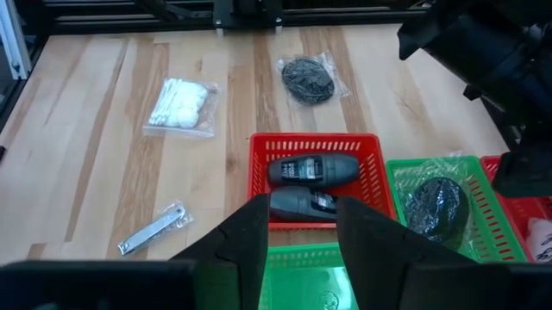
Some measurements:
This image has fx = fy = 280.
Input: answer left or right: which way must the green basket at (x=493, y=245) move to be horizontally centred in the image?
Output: Left
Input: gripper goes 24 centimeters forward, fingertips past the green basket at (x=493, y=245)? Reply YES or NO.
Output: YES
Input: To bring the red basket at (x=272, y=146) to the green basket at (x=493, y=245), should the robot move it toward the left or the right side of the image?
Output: Right
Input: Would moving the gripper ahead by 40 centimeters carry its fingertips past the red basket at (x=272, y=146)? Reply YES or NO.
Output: YES
